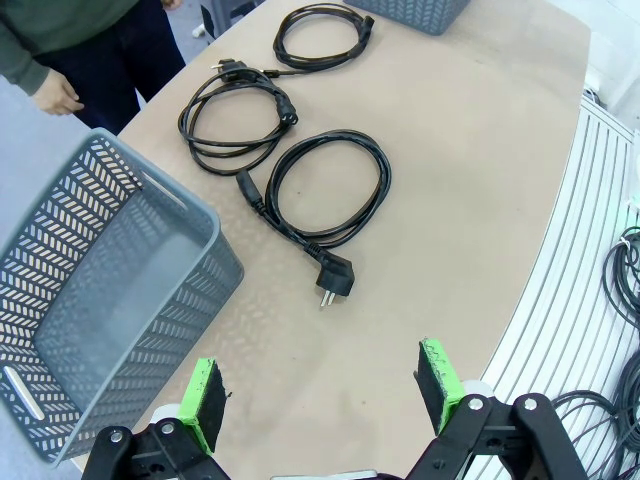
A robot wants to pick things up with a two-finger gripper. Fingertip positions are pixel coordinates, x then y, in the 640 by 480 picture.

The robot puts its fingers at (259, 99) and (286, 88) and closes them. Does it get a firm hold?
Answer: Yes

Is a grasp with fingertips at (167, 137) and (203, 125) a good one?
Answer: Yes

